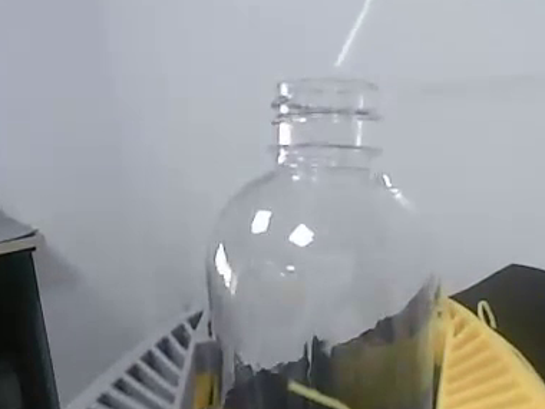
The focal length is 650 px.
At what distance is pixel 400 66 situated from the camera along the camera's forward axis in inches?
22.81

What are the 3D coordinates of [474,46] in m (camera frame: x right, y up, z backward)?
(0.164, 0.128, -0.522)

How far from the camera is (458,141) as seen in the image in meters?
0.55

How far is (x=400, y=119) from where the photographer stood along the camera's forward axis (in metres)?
0.59

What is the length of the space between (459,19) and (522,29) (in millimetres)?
57

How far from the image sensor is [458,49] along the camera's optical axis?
20.97 inches

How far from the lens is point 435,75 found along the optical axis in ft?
1.82

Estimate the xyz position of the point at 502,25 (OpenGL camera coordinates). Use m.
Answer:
(0.179, 0.140, -0.500)

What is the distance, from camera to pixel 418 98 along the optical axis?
573 mm

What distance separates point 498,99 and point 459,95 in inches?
1.42

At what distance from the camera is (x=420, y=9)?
21.79 inches

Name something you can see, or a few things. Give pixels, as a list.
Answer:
- clear bottle (321,300)

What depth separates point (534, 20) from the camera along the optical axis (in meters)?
0.48
